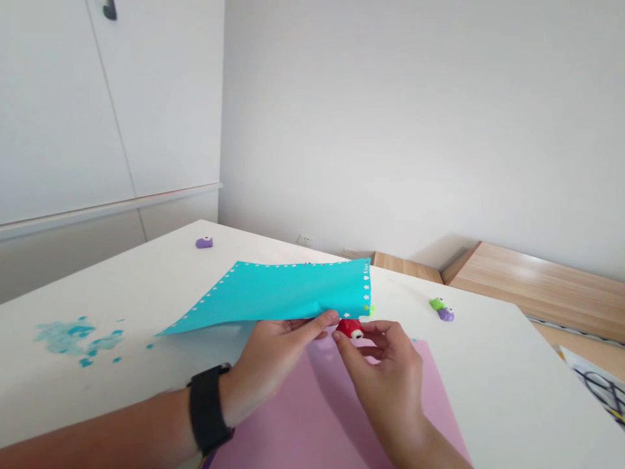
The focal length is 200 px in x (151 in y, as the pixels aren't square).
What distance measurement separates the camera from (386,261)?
42.56 inches

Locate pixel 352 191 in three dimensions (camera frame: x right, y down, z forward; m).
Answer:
(0.218, -0.304, 1.056)

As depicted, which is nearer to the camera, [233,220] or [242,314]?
[242,314]

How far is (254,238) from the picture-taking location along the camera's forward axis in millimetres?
593

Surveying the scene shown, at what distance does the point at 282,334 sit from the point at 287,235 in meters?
1.021

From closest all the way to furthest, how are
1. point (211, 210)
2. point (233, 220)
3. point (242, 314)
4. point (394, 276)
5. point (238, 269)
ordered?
point (242, 314), point (238, 269), point (394, 276), point (211, 210), point (233, 220)

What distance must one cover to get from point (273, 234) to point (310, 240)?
0.713ft

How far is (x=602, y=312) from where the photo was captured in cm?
81.6

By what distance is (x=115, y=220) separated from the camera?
0.724 metres

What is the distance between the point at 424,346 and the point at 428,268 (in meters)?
0.865

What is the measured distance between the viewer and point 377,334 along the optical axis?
0.264m

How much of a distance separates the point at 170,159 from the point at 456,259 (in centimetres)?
236.4

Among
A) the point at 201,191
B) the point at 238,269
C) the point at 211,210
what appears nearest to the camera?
the point at 238,269

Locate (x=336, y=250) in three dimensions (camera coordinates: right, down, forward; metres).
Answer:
(0.158, 0.131, 1.266)

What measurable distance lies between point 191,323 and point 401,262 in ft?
3.362

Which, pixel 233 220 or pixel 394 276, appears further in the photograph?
pixel 233 220

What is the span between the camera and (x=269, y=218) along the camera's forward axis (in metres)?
1.198

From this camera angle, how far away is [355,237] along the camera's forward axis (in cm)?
117.0

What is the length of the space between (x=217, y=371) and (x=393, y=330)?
0.196 meters

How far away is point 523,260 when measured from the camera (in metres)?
0.825

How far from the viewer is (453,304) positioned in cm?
48.2

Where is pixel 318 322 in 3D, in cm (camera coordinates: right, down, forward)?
(1.0, 14.5, 25.6)

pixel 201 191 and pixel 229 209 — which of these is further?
pixel 229 209
